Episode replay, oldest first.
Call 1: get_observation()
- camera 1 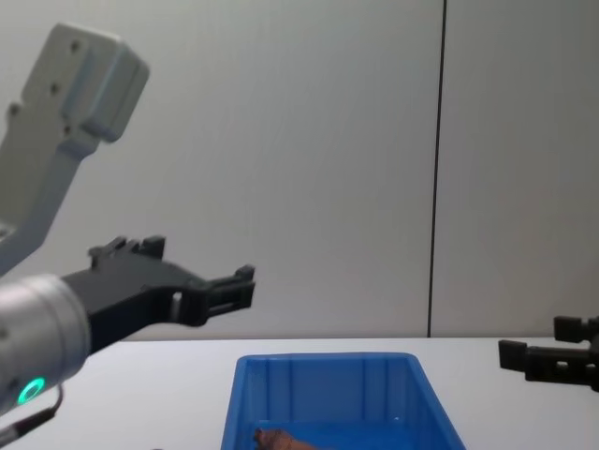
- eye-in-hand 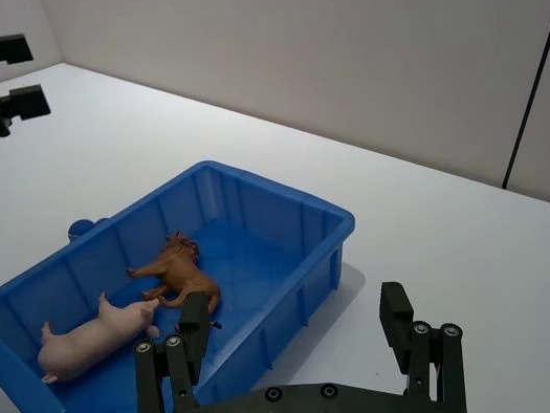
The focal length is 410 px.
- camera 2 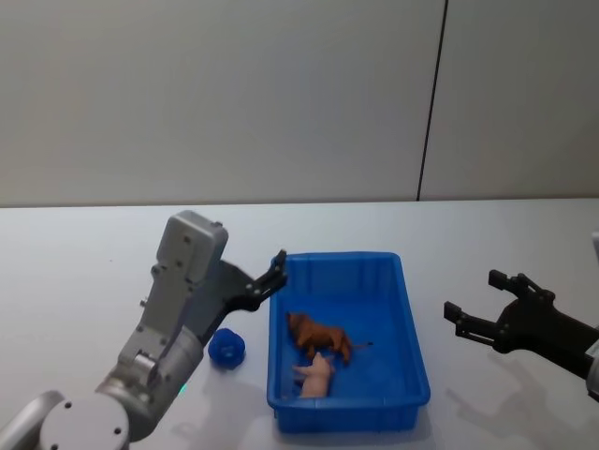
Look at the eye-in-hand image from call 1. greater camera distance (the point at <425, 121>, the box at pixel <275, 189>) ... The point at <425, 121>
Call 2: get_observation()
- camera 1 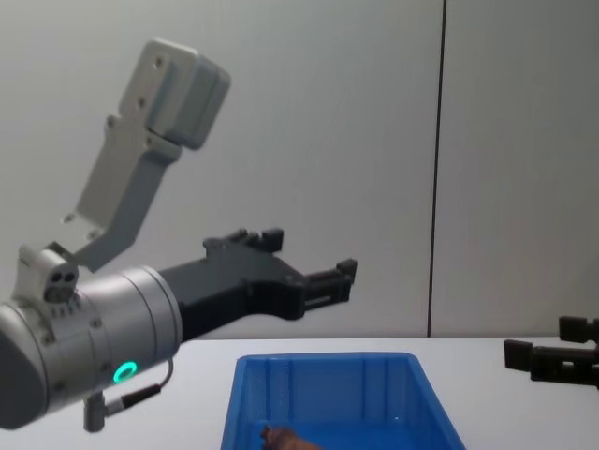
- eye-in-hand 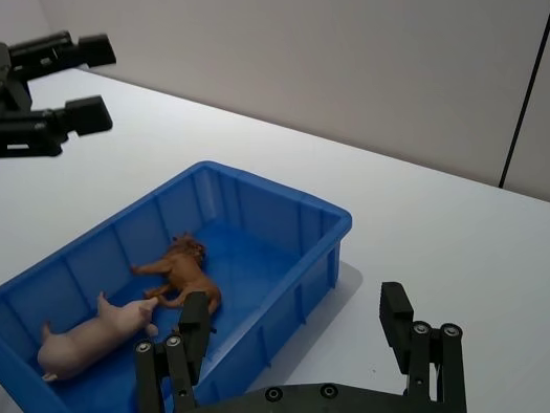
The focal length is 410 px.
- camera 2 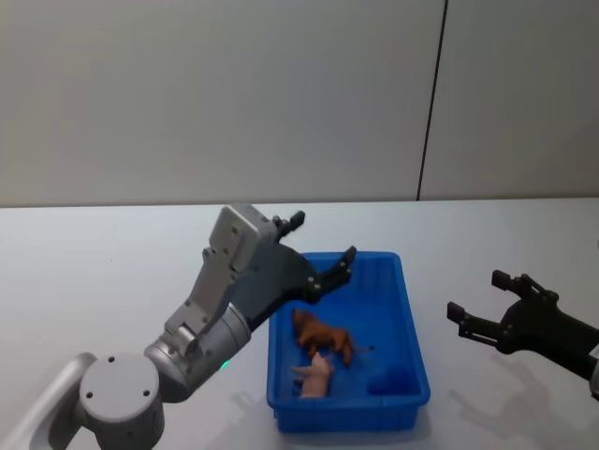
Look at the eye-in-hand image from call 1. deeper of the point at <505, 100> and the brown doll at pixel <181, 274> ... The point at <505, 100>
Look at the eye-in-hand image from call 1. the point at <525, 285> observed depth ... 358 mm
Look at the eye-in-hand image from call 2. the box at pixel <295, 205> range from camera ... 366 mm
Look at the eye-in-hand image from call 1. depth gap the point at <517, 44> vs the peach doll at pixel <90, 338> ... 84 mm
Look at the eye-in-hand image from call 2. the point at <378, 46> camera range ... 484 mm
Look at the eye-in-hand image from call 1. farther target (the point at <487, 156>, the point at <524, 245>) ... The point at <487, 156>
